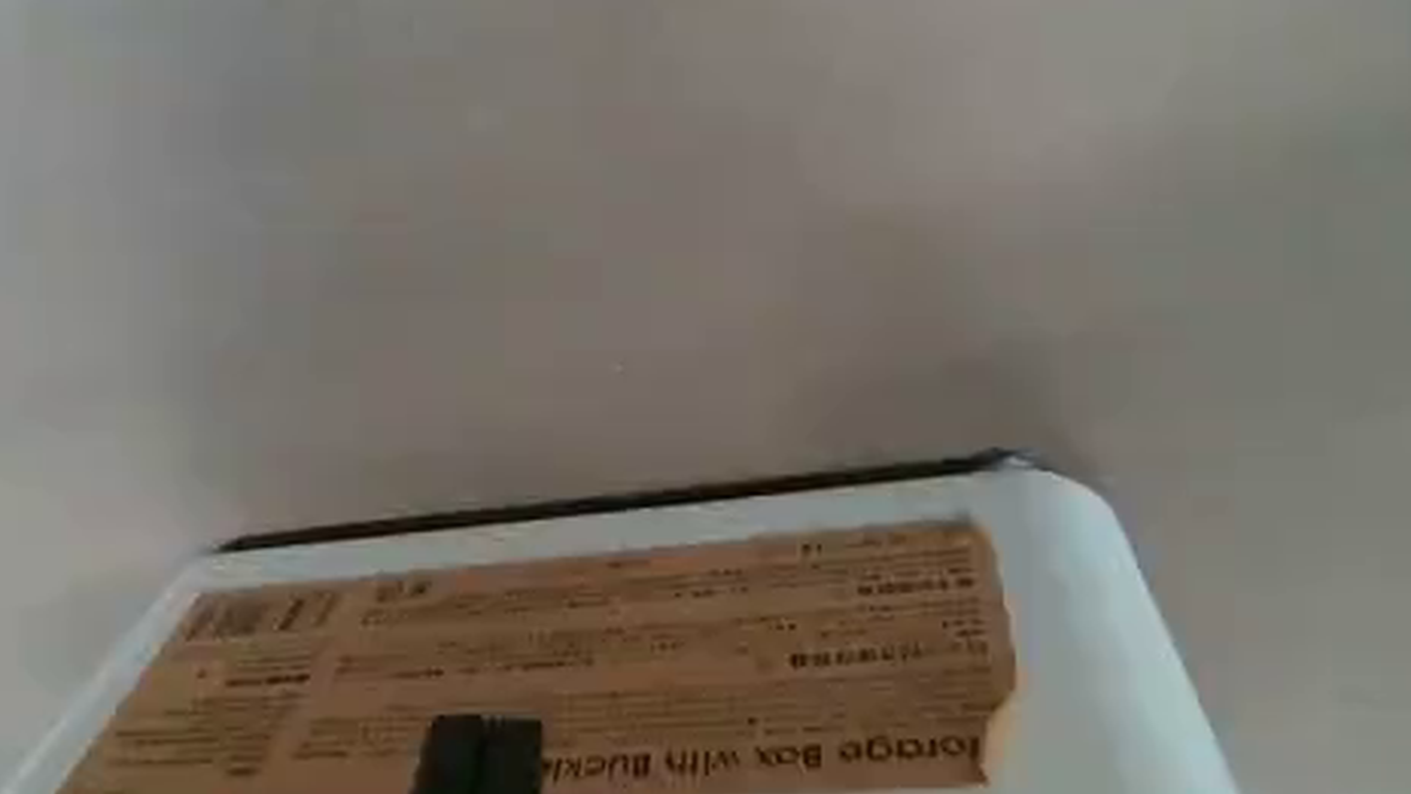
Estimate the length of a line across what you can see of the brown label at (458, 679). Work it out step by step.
Actual size ~ 15.0 cm
Edges: (129, 696), (1010, 651)
Size in the image = sqrt((1010 - 129)**2 + (696 - 651)**2) = 882 px
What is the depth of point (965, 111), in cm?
19.0
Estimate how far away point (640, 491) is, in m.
0.238
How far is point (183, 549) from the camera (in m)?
0.269
